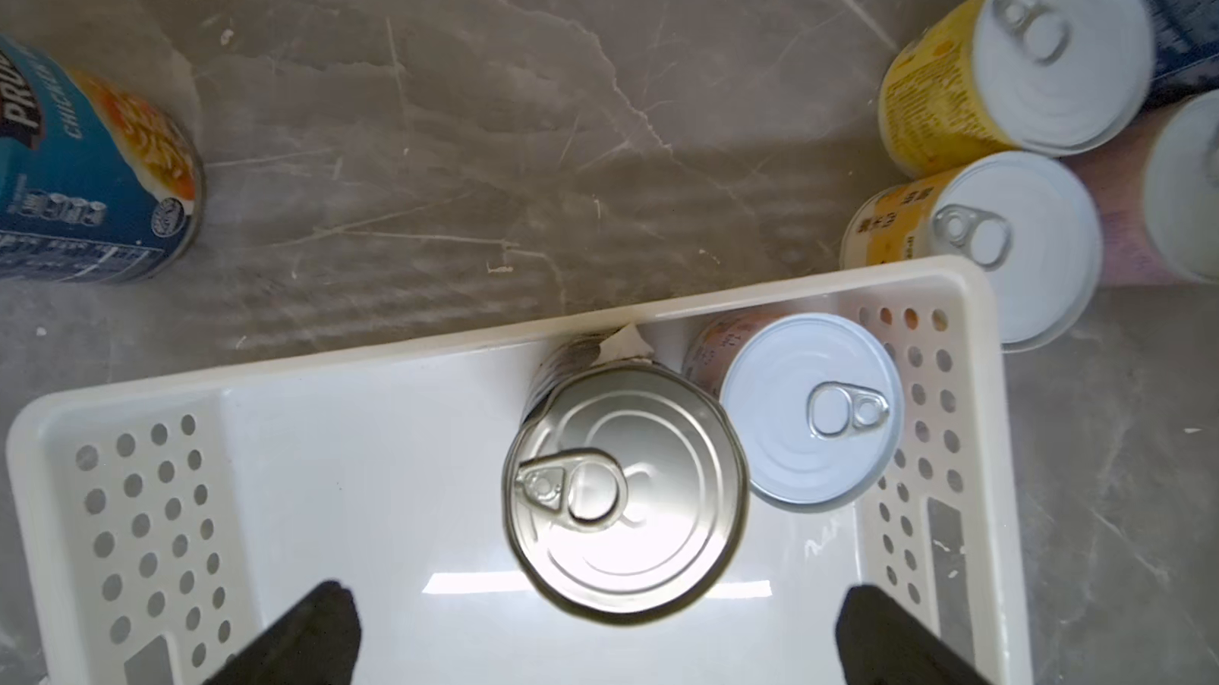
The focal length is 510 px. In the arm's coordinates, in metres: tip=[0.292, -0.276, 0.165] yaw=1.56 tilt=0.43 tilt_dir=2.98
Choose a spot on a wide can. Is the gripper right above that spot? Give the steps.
Wide can: at (622, 466)
Where the gripper would land: (576, 496)
Gap right in the picture: about 0.013 m
Gap up in the picture: about 0.008 m
Picture right, in the arm's axes = (cos(yaw), sin(yaw)) = (cos(1.56), sin(1.56)) = (0.011, 1.000)
Picture up, in the arm's axes = (-sin(yaw), cos(yaw)) = (-1.000, 0.011)
Move = gap right * picture right + gap up * picture up = 0.013 * (0.011, 1.000) + 0.008 * (-1.000, 0.011) = (-0.008, 0.013) m
Target = tip + move = (0.292, -0.276) + (-0.008, 0.013) = (0.284, -0.263) m
Length of the move = sqrt((-0.008)^2 + 0.013^2) = 0.015 m
Lined up (within 0.02 m)? 0.015 < 0.02, so yes
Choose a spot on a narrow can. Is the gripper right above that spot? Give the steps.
Narrow can: at (1028, 70)
Where the gripper would land: (576, 496)
Gap right in the picture: about 0.183 m
Gap up in the picture: about 0.139 m
Picture right, in the arm's axes = (cos(yaw), sin(yaw)) = (cos(1.56), sin(1.56)) = (0.011, 1.000)
Picture up, in the arm's axes = (-sin(yaw), cos(yaw)) = (-1.000, 0.011)
Move = gap right * picture right + gap up * picture up = 0.183 * (0.011, 1.000) + 0.139 * (-1.000, 0.011) = (-0.137, 0.185) m
Target = tip + move = (0.292, -0.276) + (-0.137, 0.185) = (0.155, -0.091) m
Length of the move = sqrt((-0.137)^2 + 0.185^2) = 0.230 m
Lined up (within 0.02 m)? 0.230 >= 0.02, so no
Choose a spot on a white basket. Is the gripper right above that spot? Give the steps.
White basket: at (344, 450)
Where the gripper would land: (576, 496)
Gap right in the picture: about -0.110 m
Gap up in the picture: about -0.014 m (measured parallel to the ground, though from here the point appears above the landing spot)
Picture right, in the arm's axes = (cos(yaw), sin(yaw)) = (cos(1.56), sin(1.56)) = (0.011, 1.000)
Picture up, in the arm's axes = (-sin(yaw), cos(yaw)) = (-1.000, 0.011)
Move = gap right * picture right + gap up * picture up = -0.110 * (0.011, 1.000) + (-0.014) * (-1.000, 0.011) = (0.013, -0.110) m
Target = tip + move = (0.292, -0.276) + (0.013, -0.110) = (0.305, -0.386) m
Length of the move = sqrt(0.013^2 + (-0.110)^2) = 0.111 m
Lined up (within 0.02 m)? 0.111 >= 0.02, so no
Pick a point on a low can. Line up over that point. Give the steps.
Low can: at (26, 172)
Where the gripper would land: (576, 496)
Gap right in the picture: about -0.176 m
Gap up in the picture: about 0.093 m
Picture right, in the arm's axes = (cos(yaw), sin(yaw)) = (cos(1.56), sin(1.56)) = (0.011, 1.000)
Picture up, in the arm's axes = (-sin(yaw), cos(yaw)) = (-1.000, 0.011)
Move = gap right * picture right + gap up * picture up = -0.176 * (0.011, 1.000) + 0.093 * (-1.000, 0.011) = (-0.095, -0.175) m
Target = tip + move = (0.292, -0.276) + (-0.095, -0.175) = (0.197, -0.451) m
Length of the move = sqrt((-0.095)^2 + (-0.175)^2) = 0.199 m
Lined up already (within 0.02 m)? 0.199 >= 0.02, so no
